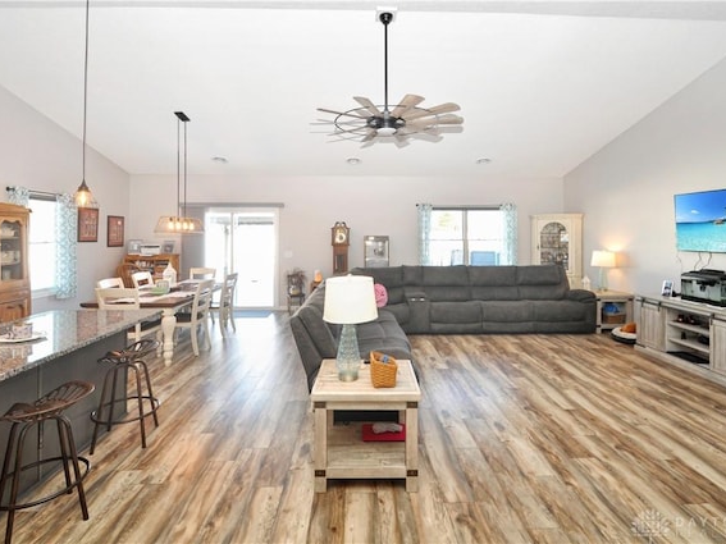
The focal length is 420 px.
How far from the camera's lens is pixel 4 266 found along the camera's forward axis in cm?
458

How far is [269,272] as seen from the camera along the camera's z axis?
317 inches

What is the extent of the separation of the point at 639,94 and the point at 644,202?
1.46m

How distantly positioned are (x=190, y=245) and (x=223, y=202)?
1.00 m

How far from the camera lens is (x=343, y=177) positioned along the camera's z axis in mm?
7879

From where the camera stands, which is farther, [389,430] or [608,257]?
[608,257]

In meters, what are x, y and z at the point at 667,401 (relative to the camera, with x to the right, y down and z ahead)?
(2.51, 1.07, 3.46)

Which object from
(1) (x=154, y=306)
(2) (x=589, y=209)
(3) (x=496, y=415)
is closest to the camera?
(3) (x=496, y=415)

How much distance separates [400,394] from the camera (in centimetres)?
217

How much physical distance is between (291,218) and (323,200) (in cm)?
69

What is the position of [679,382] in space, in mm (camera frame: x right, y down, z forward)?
(2966, 1032, 3934)

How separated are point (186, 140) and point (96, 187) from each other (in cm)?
184

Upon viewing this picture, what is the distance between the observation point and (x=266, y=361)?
469 cm

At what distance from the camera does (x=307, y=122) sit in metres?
5.80

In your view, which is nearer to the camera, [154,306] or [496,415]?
[496,415]

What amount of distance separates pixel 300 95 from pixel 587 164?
5.04 metres

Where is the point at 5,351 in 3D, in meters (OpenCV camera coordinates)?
(-1.77, 0.39, 2.08)

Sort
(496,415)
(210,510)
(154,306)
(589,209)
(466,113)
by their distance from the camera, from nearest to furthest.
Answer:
1. (210,510)
2. (496,415)
3. (154,306)
4. (466,113)
5. (589,209)

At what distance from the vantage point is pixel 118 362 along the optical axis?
273cm

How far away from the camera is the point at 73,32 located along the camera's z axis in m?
4.04

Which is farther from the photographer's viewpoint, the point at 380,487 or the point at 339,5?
the point at 339,5

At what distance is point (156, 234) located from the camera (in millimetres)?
7798

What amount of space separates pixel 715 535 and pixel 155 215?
8.39 m
